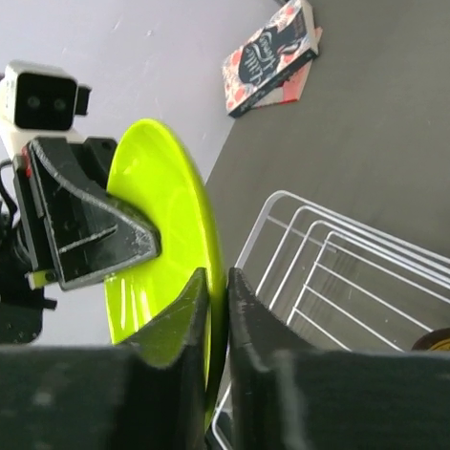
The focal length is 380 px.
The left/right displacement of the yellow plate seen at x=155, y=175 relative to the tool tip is 3 cm left.
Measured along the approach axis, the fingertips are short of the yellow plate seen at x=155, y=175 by 6 cm.
